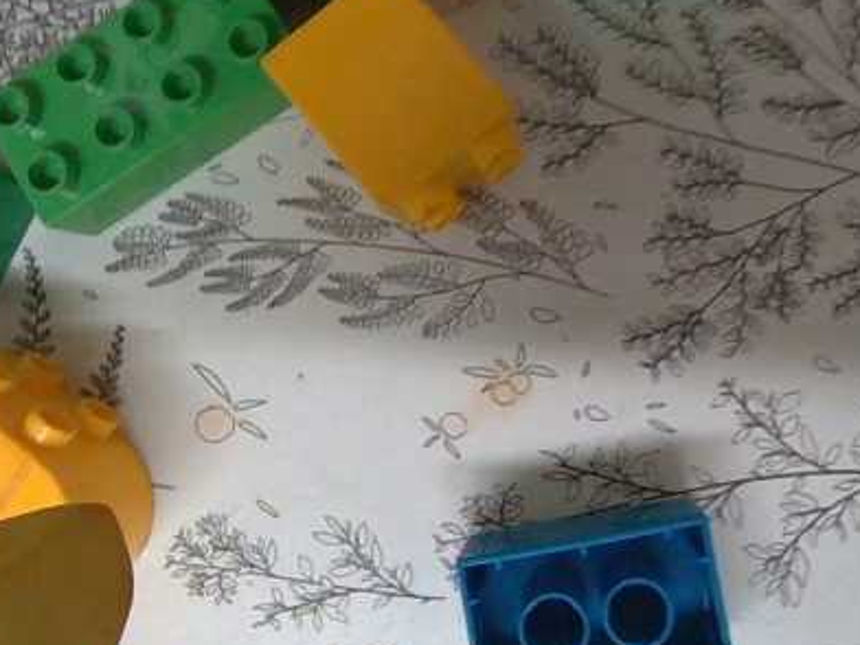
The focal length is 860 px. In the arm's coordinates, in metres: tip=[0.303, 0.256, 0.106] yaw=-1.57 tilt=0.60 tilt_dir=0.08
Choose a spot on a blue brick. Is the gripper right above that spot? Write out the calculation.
Blue brick: pixel (593, 617)
Spot straight below the gripper: (573, 454)
Error right in the image ≈ 0.003 m
Error up in the image ≈ -0.029 m
Image right, in the arm's axes = (cos(yaw), sin(yaw)) = (cos(-1.57), sin(-1.57)) = (0.001, -1.000)
Image up, in the arm's axes = (-sin(yaw), cos(yaw)) = (1.000, 0.001)
Move = error right × image right + error up × image up = 0.003 × (0.001, -1.000) + (-0.029) × (1.000, 0.001) = (-0.029, -0.003) m
Goal = tip + move = (0.303, 0.256) + (-0.029, -0.003) = (0.274, 0.253) m
Length of the move = √((-0.029)² + (-0.003)²) = 0.029 m
Lined up (within 0.02 m)? 0.029 ≥ 0.02, so no
